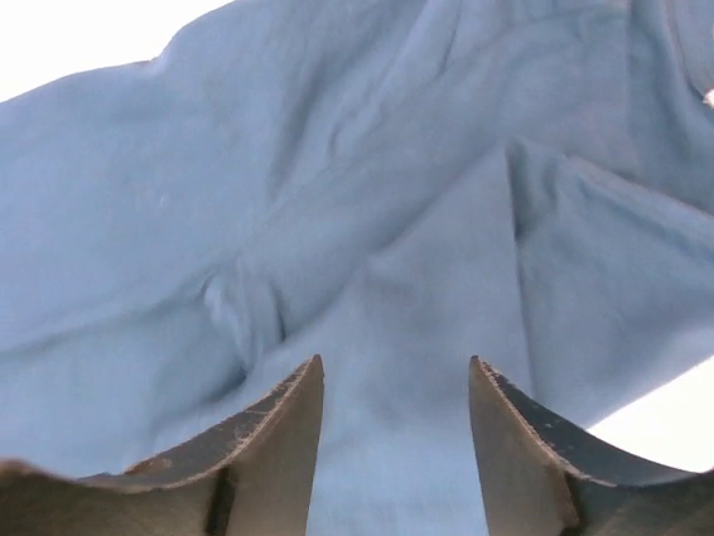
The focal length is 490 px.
Q: Is the arm lined up on the cloth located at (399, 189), give or take 2.8 cm?
A: Yes.
Q: fingertips to the cloth, forward component along the tool axis only?
A: 11.1 cm.
